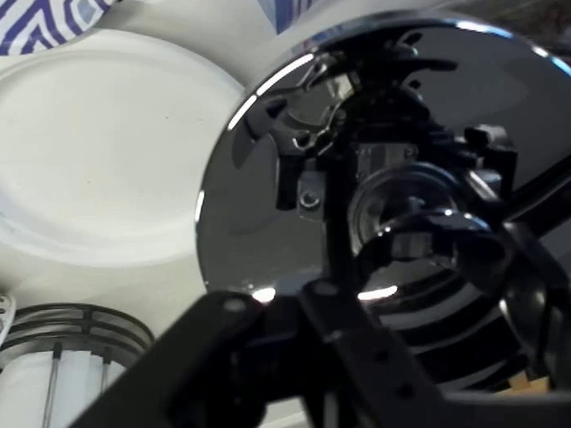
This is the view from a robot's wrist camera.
The point at column 29, row 287 vs the point at column 324, row 13: is the first one nearer the camera? (yes/no) No.
What's the distance to the point at column 513, row 278 from the camera position in millimetres? 152
closest to cam between the point at column 121, row 388 and the point at column 48, row 284? point at column 121, row 388
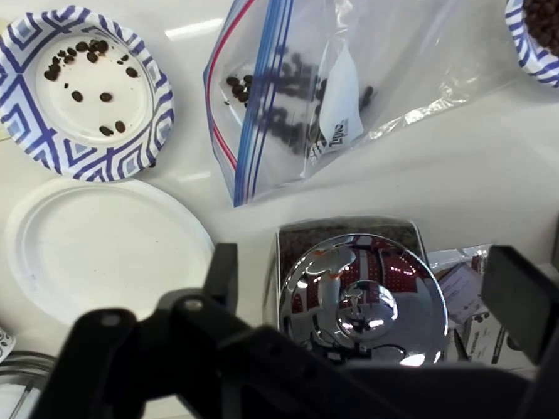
The point at column 459, row 251 vs the point at column 190, row 10: is the first one nearer the camera? (yes/no) No.
What's the distance to the point at column 393, row 349 from the camera position in millimetres? 348
closest to cam between the point at column 50, row 38 and the point at column 544, row 339? point at column 544, row 339
